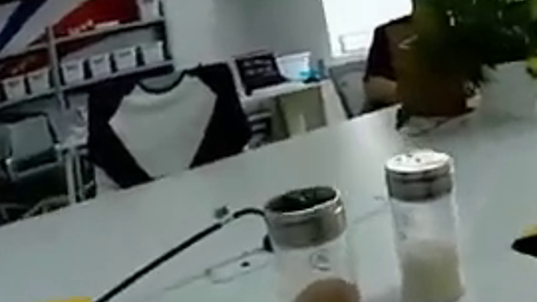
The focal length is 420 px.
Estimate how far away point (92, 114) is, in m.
1.071
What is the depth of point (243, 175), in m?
0.863
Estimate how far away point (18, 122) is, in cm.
369.6
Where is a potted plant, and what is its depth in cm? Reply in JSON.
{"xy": [498, 22], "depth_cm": 83.9}
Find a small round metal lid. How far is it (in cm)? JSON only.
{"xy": [418, 175], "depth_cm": 29.8}
